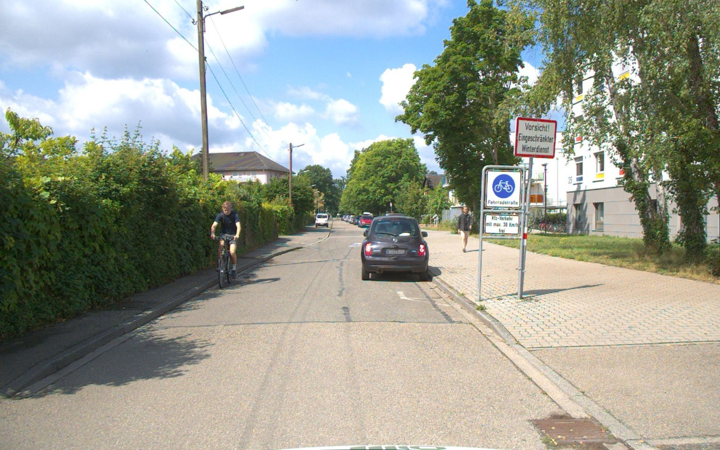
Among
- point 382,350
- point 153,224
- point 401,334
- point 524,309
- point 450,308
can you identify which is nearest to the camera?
point 382,350

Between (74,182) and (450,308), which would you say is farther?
(450,308)

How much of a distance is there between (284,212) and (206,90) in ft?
98.6

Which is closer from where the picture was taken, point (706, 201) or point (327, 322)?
point (327, 322)

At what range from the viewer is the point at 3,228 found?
711 centimetres

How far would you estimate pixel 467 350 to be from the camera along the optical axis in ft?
22.3

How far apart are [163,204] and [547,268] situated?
361 inches

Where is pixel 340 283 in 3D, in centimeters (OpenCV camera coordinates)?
(-58, 135, 1373)

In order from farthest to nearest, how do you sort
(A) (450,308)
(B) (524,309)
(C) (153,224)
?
(C) (153,224) > (A) (450,308) > (B) (524,309)

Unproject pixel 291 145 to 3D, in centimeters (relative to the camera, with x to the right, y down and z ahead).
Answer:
(-666, -654, 5459)

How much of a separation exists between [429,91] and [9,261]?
31.3m

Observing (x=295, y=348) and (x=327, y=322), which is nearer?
(x=295, y=348)

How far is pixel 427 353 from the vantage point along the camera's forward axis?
21.9ft

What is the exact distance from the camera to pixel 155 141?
505 inches

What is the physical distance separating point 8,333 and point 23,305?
0.70 meters

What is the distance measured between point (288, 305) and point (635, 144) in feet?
25.7

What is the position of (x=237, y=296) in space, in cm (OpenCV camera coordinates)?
(-251, 140, 1187)

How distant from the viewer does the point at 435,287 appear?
1285 cm

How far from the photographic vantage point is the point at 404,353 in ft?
21.8

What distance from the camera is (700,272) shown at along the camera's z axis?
42.3ft

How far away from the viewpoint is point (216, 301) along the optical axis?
1119 cm

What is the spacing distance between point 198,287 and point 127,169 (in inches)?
109

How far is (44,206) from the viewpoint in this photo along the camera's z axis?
8.24 metres
